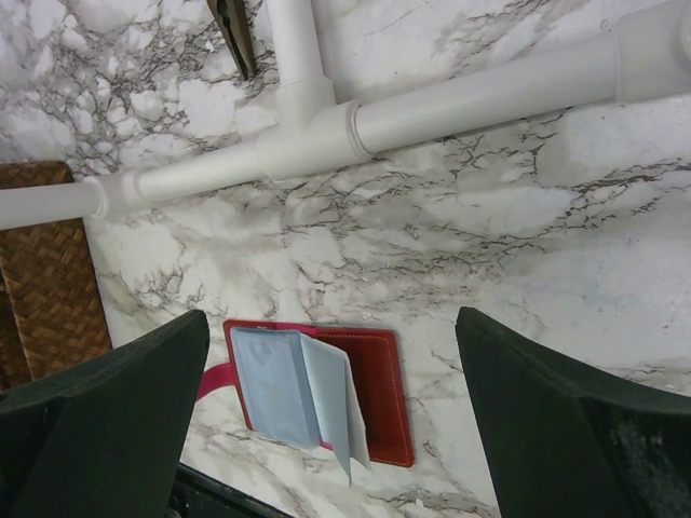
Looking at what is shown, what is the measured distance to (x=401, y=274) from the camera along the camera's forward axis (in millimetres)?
266

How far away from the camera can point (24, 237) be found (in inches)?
15.09

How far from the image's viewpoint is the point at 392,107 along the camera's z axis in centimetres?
21.4

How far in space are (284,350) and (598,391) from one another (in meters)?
0.261

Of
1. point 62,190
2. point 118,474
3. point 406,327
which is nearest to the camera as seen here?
point 118,474

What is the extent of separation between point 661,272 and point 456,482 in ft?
0.612

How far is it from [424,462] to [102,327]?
36.2cm

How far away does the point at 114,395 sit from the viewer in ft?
0.288

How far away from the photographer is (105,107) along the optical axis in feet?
1.199

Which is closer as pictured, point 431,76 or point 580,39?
point 580,39

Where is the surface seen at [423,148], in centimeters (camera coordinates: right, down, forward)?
(4.2, -6.4, 23.8)

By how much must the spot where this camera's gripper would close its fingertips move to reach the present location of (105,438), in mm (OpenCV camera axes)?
(-43, 16, -65)

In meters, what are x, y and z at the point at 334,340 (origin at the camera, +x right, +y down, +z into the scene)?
(-0.010, 0.055, 0.297)

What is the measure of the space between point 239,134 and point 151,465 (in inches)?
9.55

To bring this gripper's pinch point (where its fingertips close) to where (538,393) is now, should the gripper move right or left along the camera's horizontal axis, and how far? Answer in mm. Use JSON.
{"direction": "right", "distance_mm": 44}

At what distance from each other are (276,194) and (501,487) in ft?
0.770

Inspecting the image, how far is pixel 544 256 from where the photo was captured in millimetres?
221

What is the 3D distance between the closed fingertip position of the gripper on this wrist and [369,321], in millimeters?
141

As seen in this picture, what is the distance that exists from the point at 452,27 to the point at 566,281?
143 mm

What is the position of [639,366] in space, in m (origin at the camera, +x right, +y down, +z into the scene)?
(0.148, 0.053, 0.213)

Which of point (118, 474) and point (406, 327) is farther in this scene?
point (406, 327)

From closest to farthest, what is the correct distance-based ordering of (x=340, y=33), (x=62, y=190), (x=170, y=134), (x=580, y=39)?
1. (x=580, y=39)
2. (x=340, y=33)
3. (x=62, y=190)
4. (x=170, y=134)

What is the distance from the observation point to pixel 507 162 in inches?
8.59

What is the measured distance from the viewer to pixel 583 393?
0.073m

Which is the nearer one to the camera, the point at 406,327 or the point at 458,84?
the point at 458,84

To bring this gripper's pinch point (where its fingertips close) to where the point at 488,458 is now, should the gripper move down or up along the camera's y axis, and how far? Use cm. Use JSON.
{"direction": "down", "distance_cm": 3.5}

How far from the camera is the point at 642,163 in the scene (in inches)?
7.49
